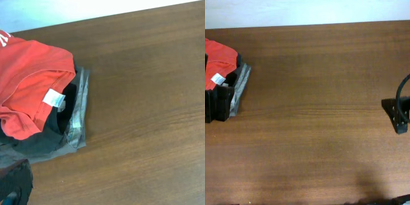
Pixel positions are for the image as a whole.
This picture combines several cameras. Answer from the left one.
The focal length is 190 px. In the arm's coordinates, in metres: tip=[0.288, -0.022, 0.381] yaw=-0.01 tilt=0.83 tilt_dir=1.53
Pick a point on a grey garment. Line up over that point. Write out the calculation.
Grey garment: at (26, 149)
Where the gripper would land: (116, 172)
Error right in the image ~ -0.189 m
Error up in the image ~ 0.043 m
Image right, in the arm's axes = (cos(yaw), sin(yaw)) = (cos(-0.01), sin(-0.01)) = (1.000, -0.010)
Image up, in the arm's axes = (-sin(yaw), cos(yaw)) = (0.010, 1.000)
Move = error right * image right + error up * image up = -0.189 * (1.000, -0.010) + 0.043 * (0.010, 1.000) = (-0.189, 0.045) m
Target = tip + move = (0.288, -0.022) + (-0.189, 0.045) = (0.099, 0.023) m
Distance to move = sqrt((-0.189)**2 + 0.045**2) = 0.194 m
Lined up before the move (within 0.02 m)? 0.194 >= 0.02, so no
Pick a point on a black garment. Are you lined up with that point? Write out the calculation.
Black garment: at (60, 116)
Where the gripper would land: (116, 172)
Error right in the image ~ -0.141 m
Error up in the image ~ 0.130 m
Image right, in the arm's axes = (cos(yaw), sin(yaw)) = (cos(-0.01), sin(-0.01)) = (1.000, -0.010)
Image up, in the arm's axes = (-sin(yaw), cos(yaw)) = (0.010, 1.000)
Move = error right * image right + error up * image up = -0.141 * (1.000, -0.010) + 0.130 * (0.010, 1.000) = (-0.140, 0.131) m
Target = tip + move = (0.288, -0.022) + (-0.140, 0.131) = (0.148, 0.109) m
Distance to move = sqrt((-0.140)**2 + 0.131**2) = 0.192 m
Lined up (within 0.02 m)? 0.192 >= 0.02, so no
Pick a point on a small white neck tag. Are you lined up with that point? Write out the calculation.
Small white neck tag: at (53, 99)
Where the gripper would land: (116, 172)
Error right in the image ~ -0.138 m
Error up in the image ~ 0.145 m
Image right, in the arm's axes = (cos(yaw), sin(yaw)) = (cos(-0.01), sin(-0.01)) = (1.000, -0.010)
Image up, in the arm's axes = (-sin(yaw), cos(yaw)) = (0.010, 1.000)
Move = error right * image right + error up * image up = -0.138 * (1.000, -0.010) + 0.145 * (0.010, 1.000) = (-0.137, 0.146) m
Target = tip + move = (0.288, -0.022) + (-0.137, 0.146) = (0.151, 0.124) m
Distance to move = sqrt((-0.137)**2 + 0.146**2) = 0.200 m
Lined up (within 0.02 m)? 0.200 >= 0.02, so no
